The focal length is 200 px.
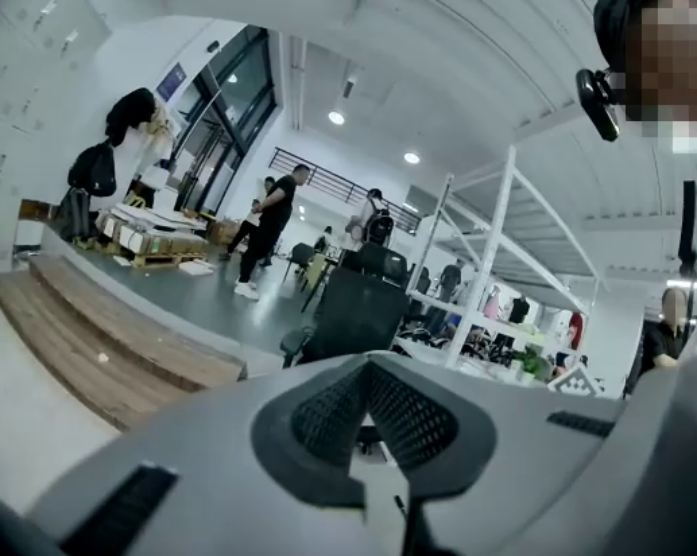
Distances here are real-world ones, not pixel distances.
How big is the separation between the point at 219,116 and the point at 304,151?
3.522 metres

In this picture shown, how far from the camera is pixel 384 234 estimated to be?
2.085 meters

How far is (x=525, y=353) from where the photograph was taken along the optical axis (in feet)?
4.046

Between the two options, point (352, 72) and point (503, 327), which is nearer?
point (503, 327)

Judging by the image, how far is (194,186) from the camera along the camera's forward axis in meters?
3.402

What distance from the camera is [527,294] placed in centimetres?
161.9

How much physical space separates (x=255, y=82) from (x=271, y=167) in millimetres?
2900

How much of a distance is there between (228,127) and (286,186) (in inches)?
127.15

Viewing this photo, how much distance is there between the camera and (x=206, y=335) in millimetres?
1183

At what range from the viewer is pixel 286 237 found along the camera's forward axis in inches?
250.48

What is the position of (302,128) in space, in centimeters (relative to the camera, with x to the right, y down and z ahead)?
(-170.6, -519.1, 594.6)

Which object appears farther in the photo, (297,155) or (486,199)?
(297,155)

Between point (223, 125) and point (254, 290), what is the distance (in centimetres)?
370.5

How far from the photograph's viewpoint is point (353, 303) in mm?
1185

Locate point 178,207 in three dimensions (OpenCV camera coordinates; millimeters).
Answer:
(-3390, -1286, 3253)

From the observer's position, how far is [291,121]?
563.8 centimetres

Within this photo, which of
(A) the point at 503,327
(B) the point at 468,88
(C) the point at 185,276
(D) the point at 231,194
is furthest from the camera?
(D) the point at 231,194

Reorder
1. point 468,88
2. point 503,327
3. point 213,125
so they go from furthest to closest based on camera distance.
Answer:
1. point 213,125
2. point 468,88
3. point 503,327

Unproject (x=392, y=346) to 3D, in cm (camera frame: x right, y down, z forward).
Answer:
(31.2, 49.8, 140.8)

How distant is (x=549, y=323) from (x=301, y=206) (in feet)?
21.932

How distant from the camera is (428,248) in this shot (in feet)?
4.465

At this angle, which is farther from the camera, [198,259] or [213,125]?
[213,125]

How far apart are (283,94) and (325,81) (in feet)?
4.305
